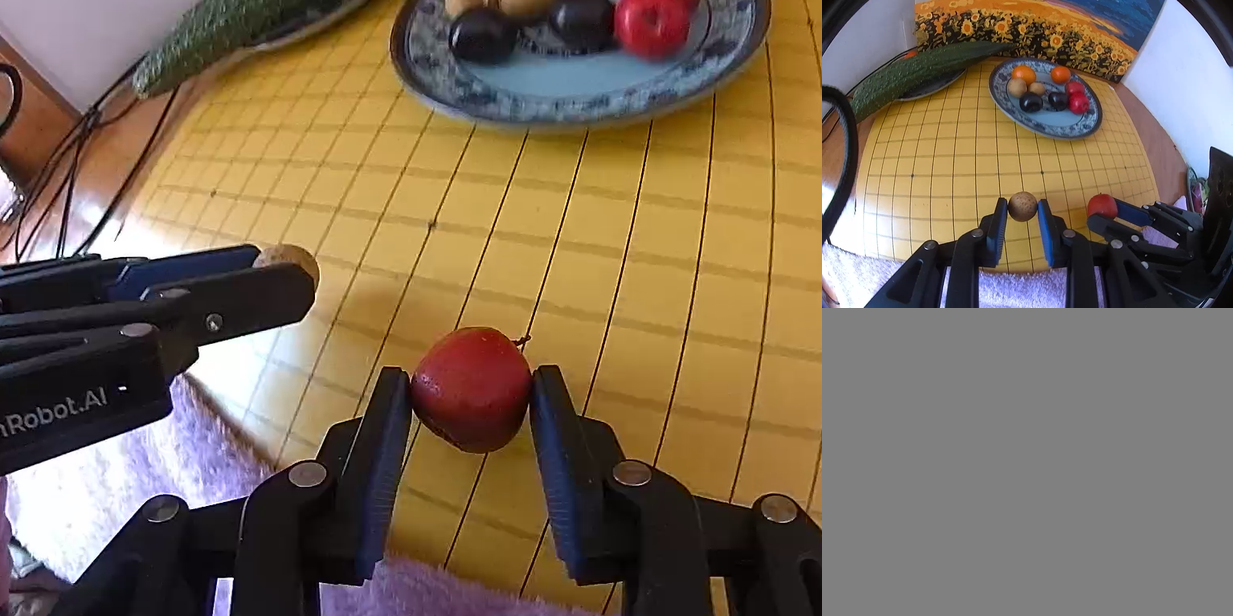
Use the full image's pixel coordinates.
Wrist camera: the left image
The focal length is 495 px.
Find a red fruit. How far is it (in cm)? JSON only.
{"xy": [470, 387], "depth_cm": 10.8}
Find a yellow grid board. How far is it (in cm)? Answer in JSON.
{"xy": [713, 277], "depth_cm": 13.9}
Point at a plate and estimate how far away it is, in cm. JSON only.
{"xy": [696, 65], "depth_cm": 16.9}
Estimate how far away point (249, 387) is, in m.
0.174
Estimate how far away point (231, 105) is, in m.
0.284
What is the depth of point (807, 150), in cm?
14.6
